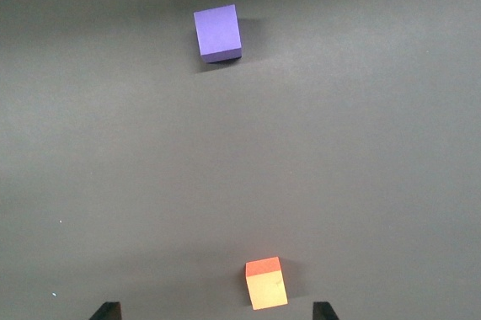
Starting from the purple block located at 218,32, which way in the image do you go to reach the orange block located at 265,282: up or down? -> Down
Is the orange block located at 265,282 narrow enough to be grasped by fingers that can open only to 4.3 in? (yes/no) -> Yes
